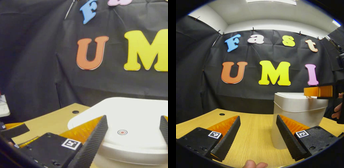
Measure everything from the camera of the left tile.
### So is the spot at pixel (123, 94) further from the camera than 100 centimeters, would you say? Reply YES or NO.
NO.

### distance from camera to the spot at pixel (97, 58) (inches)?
Around 30.8 inches.

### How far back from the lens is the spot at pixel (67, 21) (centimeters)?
Around 104.3 centimeters.

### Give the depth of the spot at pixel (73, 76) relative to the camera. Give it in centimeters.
Around 98.0 centimeters.

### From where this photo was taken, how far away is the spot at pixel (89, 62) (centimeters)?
Around 83.8 centimeters.

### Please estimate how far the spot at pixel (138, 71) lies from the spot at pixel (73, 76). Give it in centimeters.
Around 58.5 centimeters.

